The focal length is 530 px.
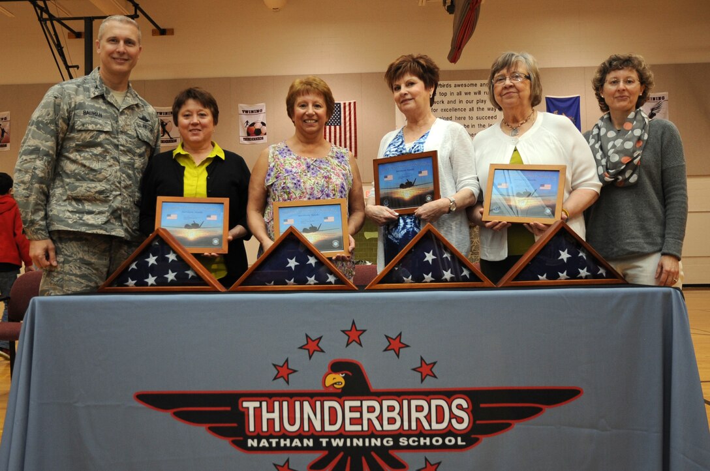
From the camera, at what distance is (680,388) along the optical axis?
1.49 m

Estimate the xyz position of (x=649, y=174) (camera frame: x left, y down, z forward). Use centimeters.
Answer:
(-125, -26, 226)

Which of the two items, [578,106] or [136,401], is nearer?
[136,401]

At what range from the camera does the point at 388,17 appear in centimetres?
948

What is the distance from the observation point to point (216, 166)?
234 cm

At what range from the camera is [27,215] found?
210 cm

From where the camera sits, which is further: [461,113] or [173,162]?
[461,113]

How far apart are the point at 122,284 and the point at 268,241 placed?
2.00 feet

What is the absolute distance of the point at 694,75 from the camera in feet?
30.3

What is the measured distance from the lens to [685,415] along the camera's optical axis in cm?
148

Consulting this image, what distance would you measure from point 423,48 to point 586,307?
8715mm

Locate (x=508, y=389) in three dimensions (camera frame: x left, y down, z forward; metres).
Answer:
(-0.44, 0.44, 1.53)

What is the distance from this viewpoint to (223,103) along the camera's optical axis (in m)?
9.61

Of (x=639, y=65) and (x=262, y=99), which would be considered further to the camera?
(x=262, y=99)

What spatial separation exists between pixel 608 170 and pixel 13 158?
35.2 feet

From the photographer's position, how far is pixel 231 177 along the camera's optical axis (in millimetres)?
2328

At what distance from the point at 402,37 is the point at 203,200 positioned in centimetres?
840

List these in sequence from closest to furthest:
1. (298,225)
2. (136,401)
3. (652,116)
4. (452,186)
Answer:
1. (136,401)
2. (298,225)
3. (452,186)
4. (652,116)

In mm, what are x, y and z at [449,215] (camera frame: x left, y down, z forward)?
(-393, -83, 2209)

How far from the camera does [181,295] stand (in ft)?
5.16

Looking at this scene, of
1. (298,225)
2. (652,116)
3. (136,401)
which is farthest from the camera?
(652,116)

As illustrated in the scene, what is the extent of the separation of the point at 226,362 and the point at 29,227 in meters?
1.15
